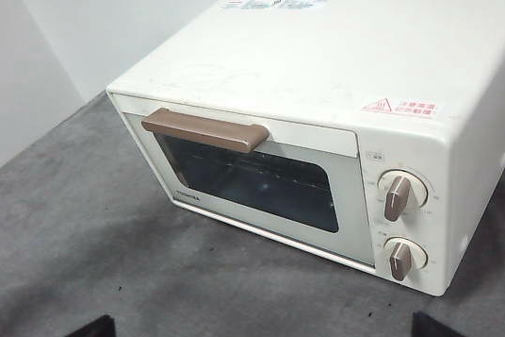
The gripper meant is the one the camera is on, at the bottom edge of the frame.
Operator: Work out how much the end effector should move sideways and vertically to point at the oven at (331, 132). Reply in plain English.
Robot: 4.9 cm to the right and 2.3 cm up, then it's aligned.
Operator: how far till the fingertips are even with the oven at (331, 132)
Reply in plain English.
Robot: Around 21.0 cm forward.
